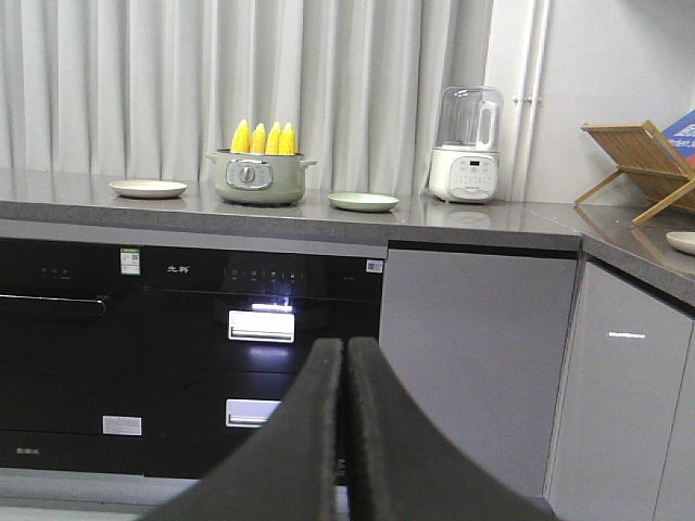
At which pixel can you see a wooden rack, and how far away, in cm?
(641, 159), 159.3 cm

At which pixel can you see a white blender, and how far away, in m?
[467,147], 1.704 m

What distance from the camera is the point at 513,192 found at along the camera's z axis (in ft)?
6.24

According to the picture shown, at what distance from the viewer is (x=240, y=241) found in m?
1.30

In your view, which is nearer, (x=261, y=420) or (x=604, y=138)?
(x=261, y=420)

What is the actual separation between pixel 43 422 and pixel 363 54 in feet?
4.67

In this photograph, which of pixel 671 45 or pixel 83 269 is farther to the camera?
pixel 671 45

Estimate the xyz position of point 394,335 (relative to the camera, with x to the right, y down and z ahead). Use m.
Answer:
(0.118, 0.233, 1.352)

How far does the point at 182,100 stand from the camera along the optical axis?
72.07 inches

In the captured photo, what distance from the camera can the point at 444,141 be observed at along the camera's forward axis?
1.84 m

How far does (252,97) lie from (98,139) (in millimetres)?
570

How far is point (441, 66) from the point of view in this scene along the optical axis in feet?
5.88

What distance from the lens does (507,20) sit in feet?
5.87

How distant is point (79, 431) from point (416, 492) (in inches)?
62.23

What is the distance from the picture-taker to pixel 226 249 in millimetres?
1302

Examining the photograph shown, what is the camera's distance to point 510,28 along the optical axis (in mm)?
1793

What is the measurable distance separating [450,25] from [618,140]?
641 mm

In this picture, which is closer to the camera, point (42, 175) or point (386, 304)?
point (386, 304)

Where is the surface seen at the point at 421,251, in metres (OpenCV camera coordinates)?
(0.179, 0.019, 1.298)
